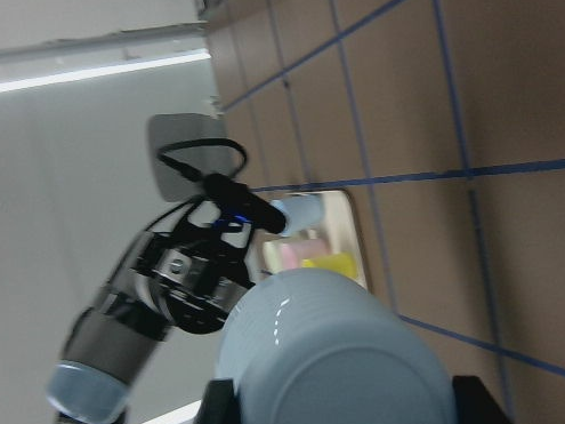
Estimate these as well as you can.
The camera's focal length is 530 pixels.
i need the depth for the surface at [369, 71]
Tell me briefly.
About 79.8 cm.

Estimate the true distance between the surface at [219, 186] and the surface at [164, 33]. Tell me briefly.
They're about 119.6 cm apart.

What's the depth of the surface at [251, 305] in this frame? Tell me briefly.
I'd estimate 18.8 cm.

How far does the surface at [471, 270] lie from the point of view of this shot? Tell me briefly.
It's roughly 69.7 cm from the lens.

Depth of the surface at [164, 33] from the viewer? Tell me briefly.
Its depth is about 149.7 cm.

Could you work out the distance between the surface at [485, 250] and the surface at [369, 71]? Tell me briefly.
My estimate is 32.0 cm.

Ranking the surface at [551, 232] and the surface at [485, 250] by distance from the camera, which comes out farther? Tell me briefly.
The more distant is the surface at [485, 250].

